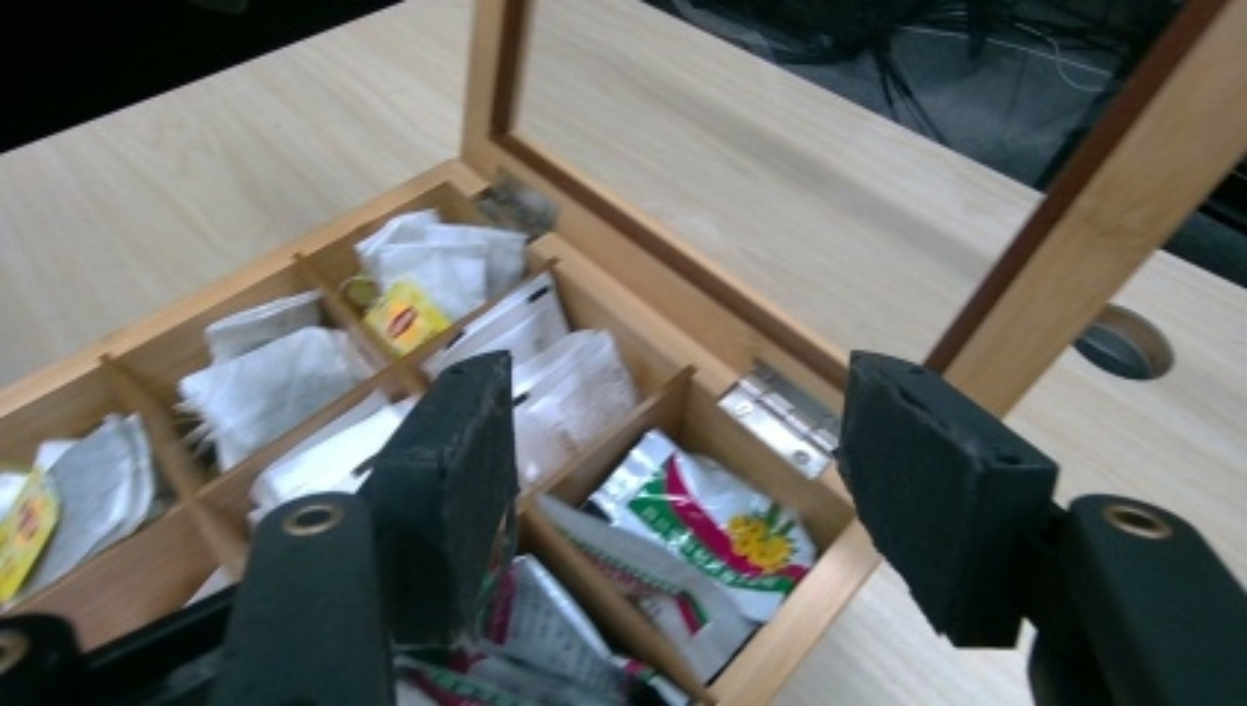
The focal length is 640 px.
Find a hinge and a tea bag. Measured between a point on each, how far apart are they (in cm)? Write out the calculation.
Hinge: at (772, 407), depth ≈ 20.3 cm
Tea bag: at (263, 389), depth ≈ 20.8 cm
Gap across the image ≈ 16.5 cm
Depth gap = 20.8 - 20.3 = 0.5 cm
Total distance = √(gap across the image² + depth gap²) = √(16.5² + 0.5²) = 16.5 cm
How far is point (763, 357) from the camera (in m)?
0.204
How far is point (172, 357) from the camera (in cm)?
22.7
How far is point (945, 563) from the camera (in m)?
0.069
